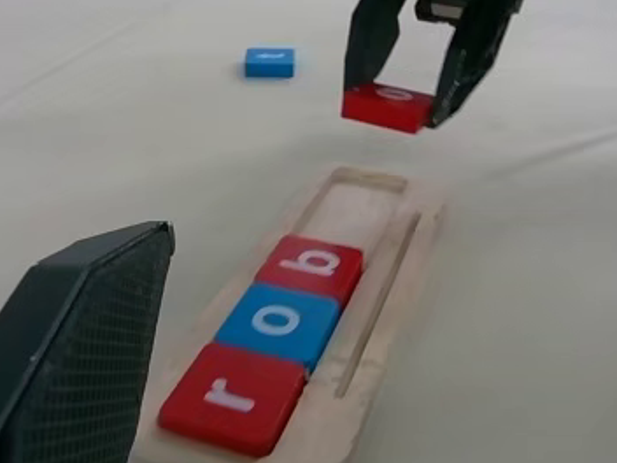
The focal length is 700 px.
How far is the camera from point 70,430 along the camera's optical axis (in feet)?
0.23

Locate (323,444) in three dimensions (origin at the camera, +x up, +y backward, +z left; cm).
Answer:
(-5.7, -18.5, -0.4)

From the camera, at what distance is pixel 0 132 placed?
369 millimetres

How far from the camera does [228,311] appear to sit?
23.3 centimetres

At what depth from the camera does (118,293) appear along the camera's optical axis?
0.08 meters

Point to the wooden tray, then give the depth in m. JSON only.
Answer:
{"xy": [393, 242], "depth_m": 0.274}

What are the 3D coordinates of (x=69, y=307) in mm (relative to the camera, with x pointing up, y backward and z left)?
(-8, -70, 24)

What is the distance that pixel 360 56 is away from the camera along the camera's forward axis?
0.954 feet

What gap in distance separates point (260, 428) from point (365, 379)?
4.0cm

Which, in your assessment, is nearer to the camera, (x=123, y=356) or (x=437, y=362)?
(x=123, y=356)

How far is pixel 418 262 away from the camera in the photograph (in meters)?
0.26

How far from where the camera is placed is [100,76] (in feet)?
1.46

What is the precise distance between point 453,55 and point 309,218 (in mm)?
90

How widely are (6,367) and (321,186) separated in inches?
9.68

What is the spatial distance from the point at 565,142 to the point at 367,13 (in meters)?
0.15

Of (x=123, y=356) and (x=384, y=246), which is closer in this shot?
(x=123, y=356)

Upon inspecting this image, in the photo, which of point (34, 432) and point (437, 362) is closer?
point (34, 432)

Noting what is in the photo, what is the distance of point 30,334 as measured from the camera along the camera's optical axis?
0.07 metres
